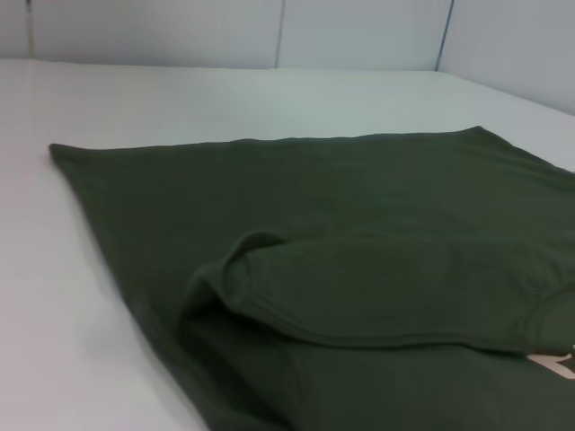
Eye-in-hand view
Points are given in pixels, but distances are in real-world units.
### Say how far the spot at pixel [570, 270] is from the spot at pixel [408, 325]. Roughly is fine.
152 millimetres.

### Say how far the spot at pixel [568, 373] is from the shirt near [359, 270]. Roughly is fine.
126 millimetres.

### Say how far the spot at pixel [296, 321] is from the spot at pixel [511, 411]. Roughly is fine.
108 millimetres.

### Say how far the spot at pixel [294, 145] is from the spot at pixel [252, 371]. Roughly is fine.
354 millimetres.

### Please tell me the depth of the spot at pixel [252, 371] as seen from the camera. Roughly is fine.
255 millimetres.

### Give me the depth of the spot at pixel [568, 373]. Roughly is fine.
279 millimetres.

